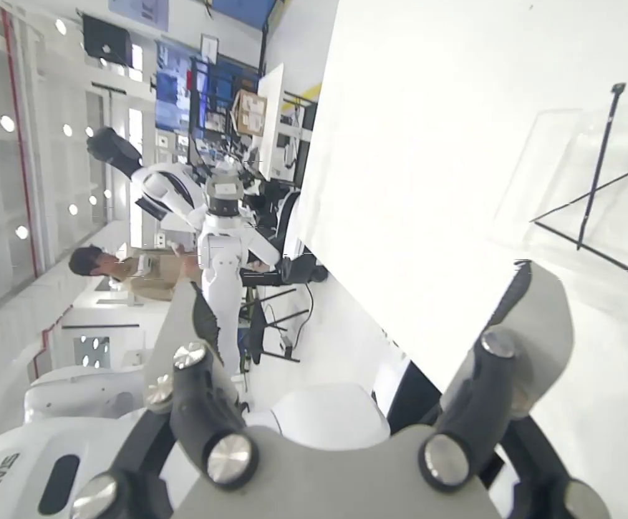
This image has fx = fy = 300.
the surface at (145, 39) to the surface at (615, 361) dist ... 593.6 cm
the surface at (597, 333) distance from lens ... 16.4 cm
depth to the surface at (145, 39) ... 442.0 cm
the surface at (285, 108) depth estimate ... 300.6 cm
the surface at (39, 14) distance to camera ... 399.9 cm
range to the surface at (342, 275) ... 52.0 cm
